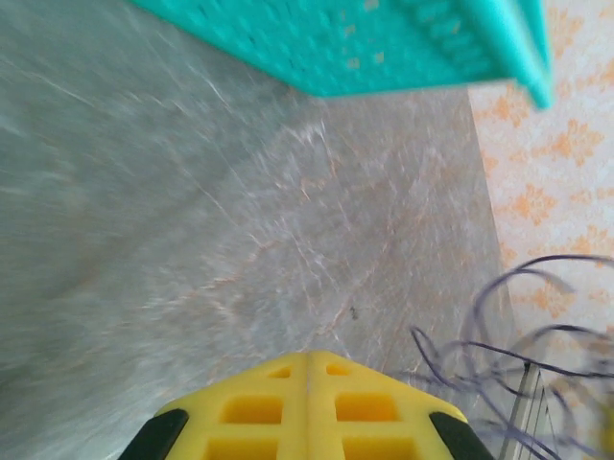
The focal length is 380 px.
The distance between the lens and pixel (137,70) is 12.9 cm.
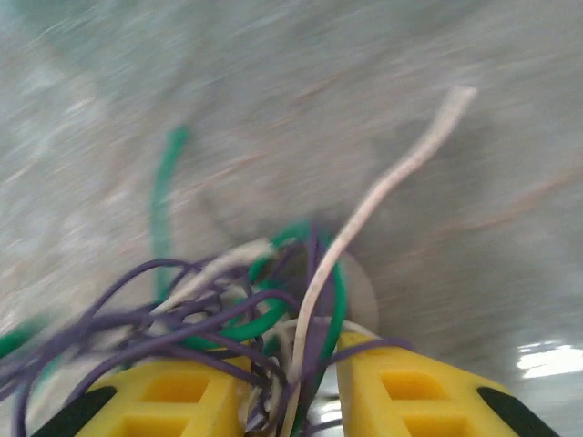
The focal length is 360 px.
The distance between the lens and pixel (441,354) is 9.5 cm.
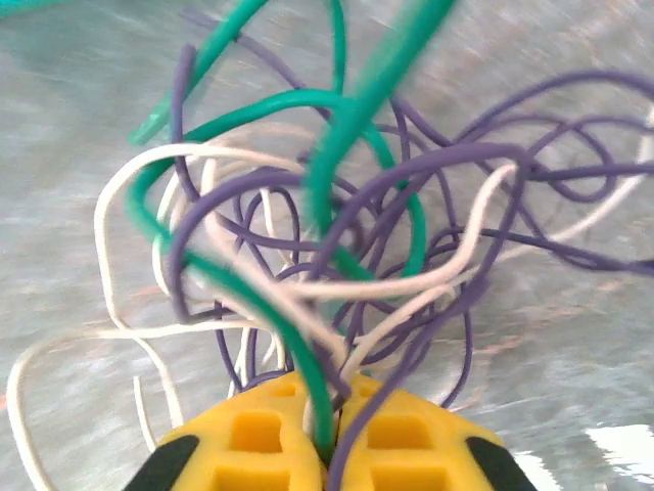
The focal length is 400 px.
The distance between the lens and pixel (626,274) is 12.7 cm.
